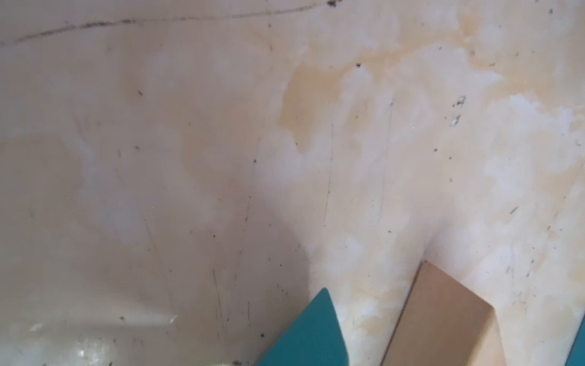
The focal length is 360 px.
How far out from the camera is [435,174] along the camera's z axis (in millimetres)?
115

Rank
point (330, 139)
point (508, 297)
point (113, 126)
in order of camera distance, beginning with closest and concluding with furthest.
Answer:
point (113, 126) < point (330, 139) < point (508, 297)

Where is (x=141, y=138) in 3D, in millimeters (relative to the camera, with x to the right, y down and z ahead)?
(-34, -9, 80)

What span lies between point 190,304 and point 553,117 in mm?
135

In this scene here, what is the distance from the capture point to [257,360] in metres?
0.106

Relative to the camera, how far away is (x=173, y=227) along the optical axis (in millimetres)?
87

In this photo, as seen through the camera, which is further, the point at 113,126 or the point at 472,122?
the point at 472,122

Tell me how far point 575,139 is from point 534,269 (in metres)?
0.050

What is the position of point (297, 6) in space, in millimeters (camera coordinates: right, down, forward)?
(1, -39, 86)

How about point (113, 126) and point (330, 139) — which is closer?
point (113, 126)

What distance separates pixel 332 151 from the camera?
9.9 centimetres

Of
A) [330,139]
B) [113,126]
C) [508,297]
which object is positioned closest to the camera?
[113,126]

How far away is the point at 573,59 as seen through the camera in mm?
125

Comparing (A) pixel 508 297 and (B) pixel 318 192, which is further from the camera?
(A) pixel 508 297

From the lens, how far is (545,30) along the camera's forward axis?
0.118 meters

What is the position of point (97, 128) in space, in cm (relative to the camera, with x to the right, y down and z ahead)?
(-4.2, -1.1, 7.6)

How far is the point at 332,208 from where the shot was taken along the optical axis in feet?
0.339

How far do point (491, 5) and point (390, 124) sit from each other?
4.4 centimetres

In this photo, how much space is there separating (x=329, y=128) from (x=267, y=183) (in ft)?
0.070

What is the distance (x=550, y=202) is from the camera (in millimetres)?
140

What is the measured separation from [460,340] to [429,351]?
0.011m

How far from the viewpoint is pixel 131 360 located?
9.2 cm

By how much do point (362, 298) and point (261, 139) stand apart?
0.199 ft
